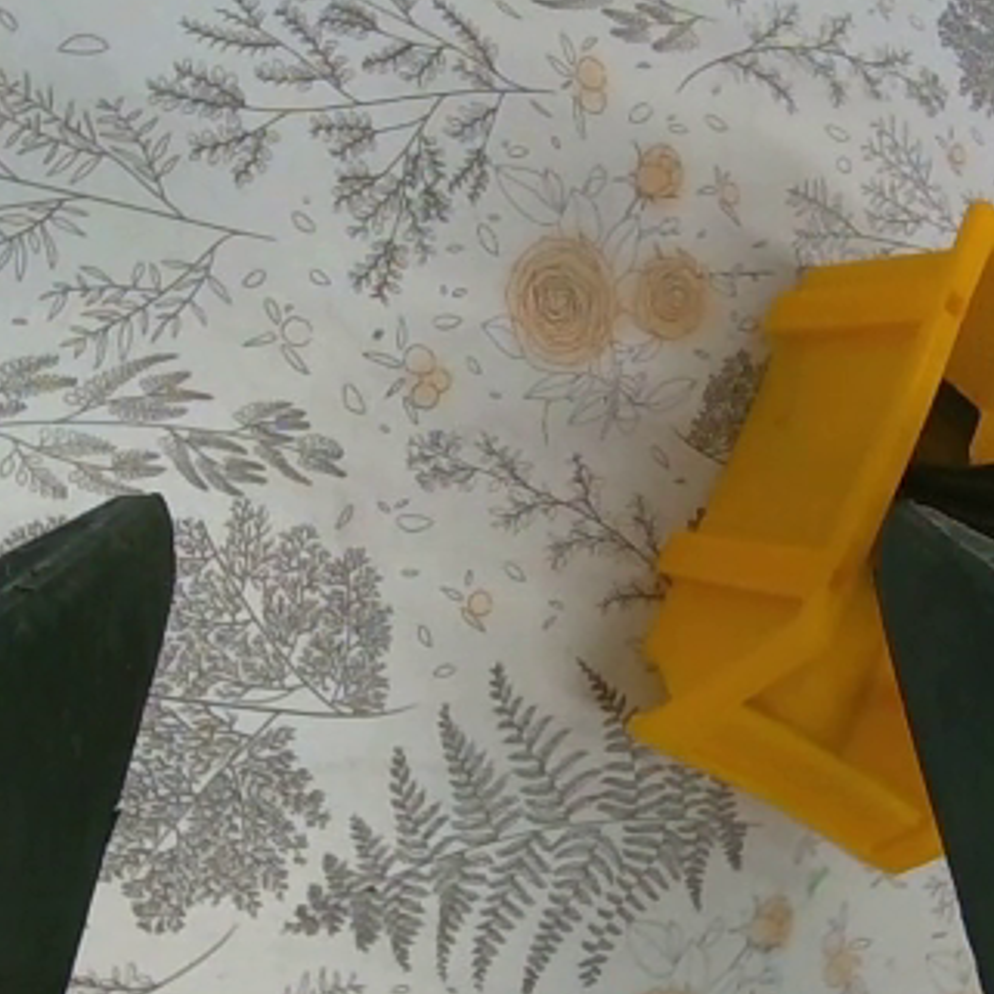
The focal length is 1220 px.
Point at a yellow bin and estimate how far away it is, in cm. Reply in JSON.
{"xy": [769, 651], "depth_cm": 32.9}
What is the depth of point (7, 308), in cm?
28.6
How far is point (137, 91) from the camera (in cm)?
30.4
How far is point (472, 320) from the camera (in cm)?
35.2
